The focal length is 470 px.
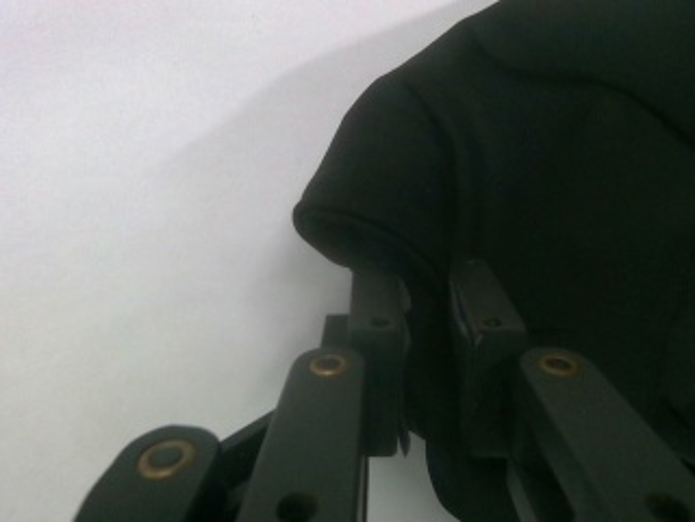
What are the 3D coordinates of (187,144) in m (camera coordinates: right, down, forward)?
(-0.043, -0.031, 0.129)

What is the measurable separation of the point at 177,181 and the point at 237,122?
0.075 ft

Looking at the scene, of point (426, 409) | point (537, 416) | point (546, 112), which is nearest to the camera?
point (537, 416)

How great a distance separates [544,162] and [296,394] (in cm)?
9.2

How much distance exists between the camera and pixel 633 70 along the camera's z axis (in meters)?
0.121

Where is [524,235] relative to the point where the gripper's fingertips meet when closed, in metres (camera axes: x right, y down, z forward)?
(0.030, -0.014, 0.007)

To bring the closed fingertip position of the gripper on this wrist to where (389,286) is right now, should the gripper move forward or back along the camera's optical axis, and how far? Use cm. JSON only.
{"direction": "back", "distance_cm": 2.0}

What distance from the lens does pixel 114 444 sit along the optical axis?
12.5 cm

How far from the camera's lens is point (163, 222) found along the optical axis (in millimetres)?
128

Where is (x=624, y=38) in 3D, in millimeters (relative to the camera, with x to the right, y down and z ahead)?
(73, -59, 120)

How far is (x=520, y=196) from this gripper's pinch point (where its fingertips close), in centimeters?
3.8

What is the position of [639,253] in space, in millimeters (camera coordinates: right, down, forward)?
(78, -2, 121)

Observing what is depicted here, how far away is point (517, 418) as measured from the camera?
0.232 ft

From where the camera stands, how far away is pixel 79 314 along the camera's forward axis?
4.90 inches

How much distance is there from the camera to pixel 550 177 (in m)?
0.122

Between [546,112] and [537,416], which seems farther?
[546,112]

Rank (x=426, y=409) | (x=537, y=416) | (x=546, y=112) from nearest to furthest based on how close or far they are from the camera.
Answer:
(x=537, y=416), (x=426, y=409), (x=546, y=112)

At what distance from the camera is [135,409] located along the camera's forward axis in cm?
12.6

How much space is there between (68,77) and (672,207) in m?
0.164

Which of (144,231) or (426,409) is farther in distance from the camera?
(144,231)

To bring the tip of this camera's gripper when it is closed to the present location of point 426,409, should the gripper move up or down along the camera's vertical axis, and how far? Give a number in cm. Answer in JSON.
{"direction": "down", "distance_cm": 2.2}

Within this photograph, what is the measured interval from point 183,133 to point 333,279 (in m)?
0.057

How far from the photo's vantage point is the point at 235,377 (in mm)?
131

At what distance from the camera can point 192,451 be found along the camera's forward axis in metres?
0.057

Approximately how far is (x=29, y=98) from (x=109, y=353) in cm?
6.8

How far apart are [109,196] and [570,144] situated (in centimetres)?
12.3

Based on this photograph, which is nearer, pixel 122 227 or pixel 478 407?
pixel 478 407
